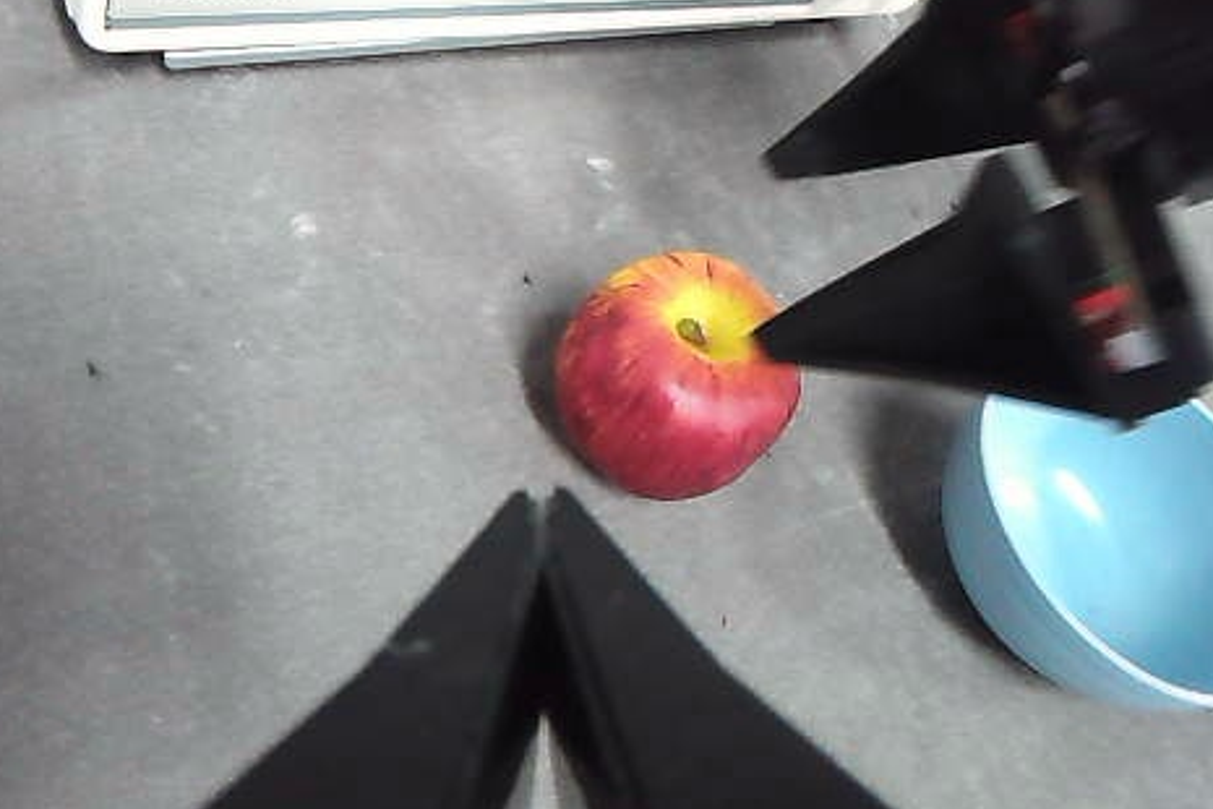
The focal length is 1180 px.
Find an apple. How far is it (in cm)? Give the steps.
Pixel: (676, 377)
Edge pixels: (587, 463), (762, 288)
Span in pixels = √((762 − 587)² + (463 − 288)²) = 247 px
Physical span ≈ 7.6 cm
Distance from the camera = focal length × physical span ÷ span in pixels = 1180 × 7.6 ÷ 247 = 36.3 cm
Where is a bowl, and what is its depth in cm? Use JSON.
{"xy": [1120, 549], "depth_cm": 42.3}
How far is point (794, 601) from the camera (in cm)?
38.3
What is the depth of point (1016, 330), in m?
0.29
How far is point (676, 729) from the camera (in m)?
0.07
